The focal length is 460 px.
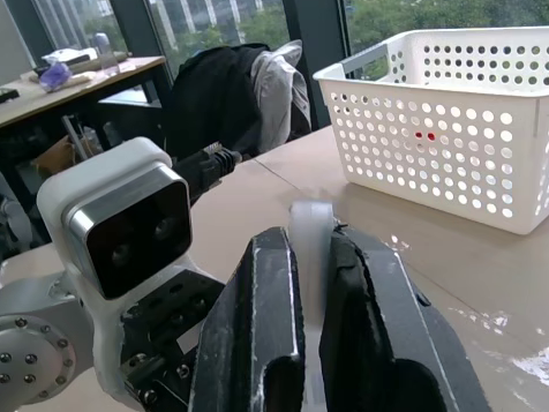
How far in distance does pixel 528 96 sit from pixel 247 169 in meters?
0.409

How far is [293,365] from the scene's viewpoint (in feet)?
0.197

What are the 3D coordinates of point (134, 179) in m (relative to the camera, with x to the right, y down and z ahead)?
(-0.049, -0.009, 0.158)

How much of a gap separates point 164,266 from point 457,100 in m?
0.292

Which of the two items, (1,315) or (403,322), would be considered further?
(1,315)

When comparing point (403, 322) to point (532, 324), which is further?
point (532, 324)

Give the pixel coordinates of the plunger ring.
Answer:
(311, 230)

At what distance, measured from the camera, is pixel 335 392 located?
0.255 ft

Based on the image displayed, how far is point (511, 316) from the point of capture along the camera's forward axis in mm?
314

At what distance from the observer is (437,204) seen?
0.442m

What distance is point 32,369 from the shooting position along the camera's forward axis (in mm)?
217

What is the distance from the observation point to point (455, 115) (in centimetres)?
37.8

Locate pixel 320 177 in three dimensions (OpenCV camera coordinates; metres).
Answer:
(0.058, -0.036, 0.580)

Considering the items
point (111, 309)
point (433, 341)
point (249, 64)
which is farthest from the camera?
point (249, 64)

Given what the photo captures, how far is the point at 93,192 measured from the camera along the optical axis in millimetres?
153

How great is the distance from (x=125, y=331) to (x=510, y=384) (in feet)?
0.753

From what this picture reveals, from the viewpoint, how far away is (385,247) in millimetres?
82

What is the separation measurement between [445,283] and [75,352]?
0.890ft
